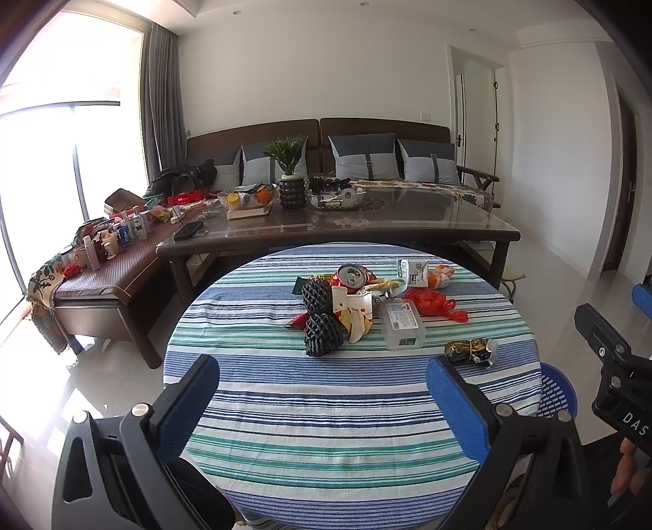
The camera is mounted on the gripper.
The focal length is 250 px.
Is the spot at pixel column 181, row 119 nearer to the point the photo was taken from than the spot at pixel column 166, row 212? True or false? False
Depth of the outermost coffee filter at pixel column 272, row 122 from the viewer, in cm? I can't tell, because I don't see any outermost coffee filter.
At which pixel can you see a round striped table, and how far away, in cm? column 327, row 408, 27.3 cm
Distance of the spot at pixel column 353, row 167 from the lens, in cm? About 190.6 cm
